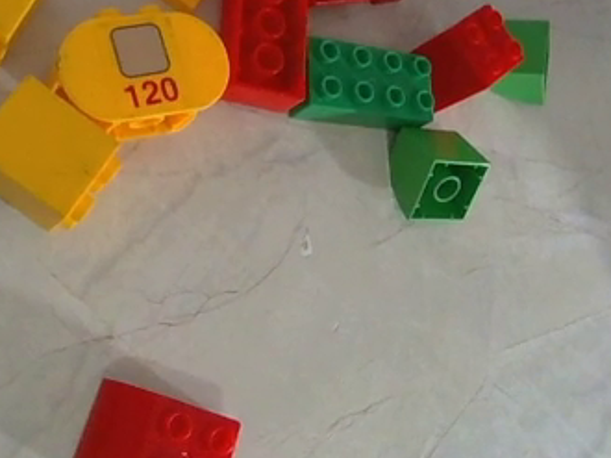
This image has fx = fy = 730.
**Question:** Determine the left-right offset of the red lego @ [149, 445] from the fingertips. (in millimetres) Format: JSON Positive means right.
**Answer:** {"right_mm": -41}

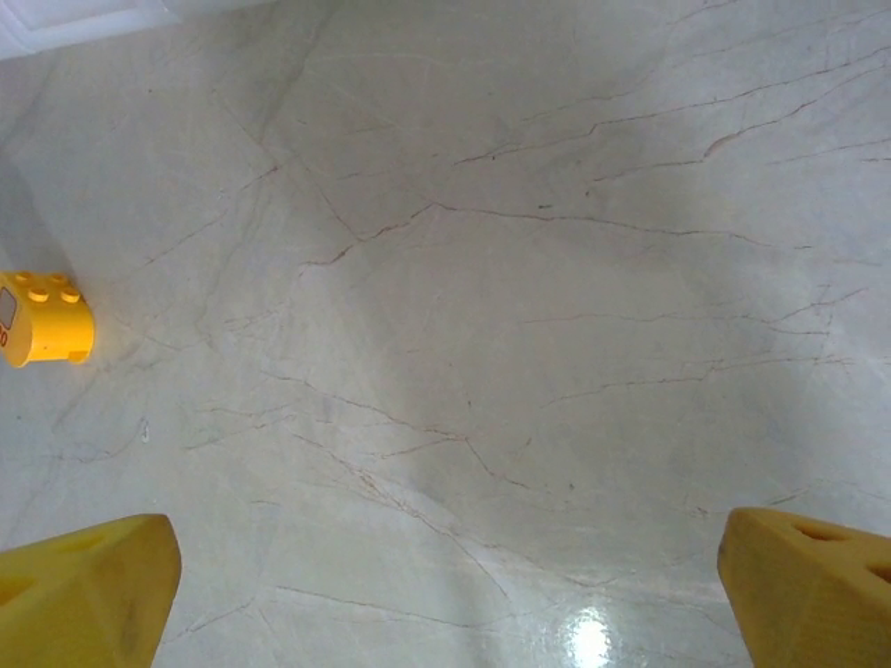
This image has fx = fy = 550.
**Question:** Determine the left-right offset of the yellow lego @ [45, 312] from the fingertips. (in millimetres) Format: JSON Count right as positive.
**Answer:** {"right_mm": -211}

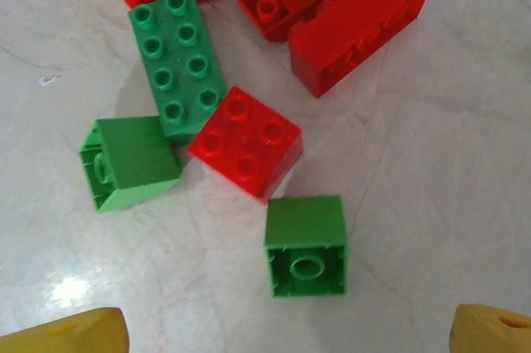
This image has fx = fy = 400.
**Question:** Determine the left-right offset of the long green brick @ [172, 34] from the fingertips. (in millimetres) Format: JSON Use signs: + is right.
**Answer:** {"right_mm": -51}

